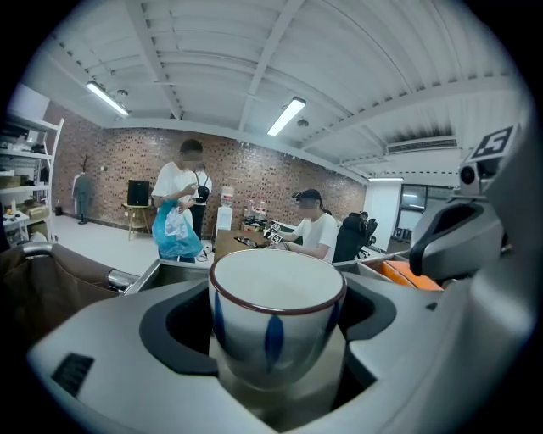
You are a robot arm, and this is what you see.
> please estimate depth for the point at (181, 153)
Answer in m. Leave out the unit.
0.88
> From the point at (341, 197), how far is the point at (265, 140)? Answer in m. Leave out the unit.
3.12
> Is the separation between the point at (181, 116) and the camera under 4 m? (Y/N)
Y.
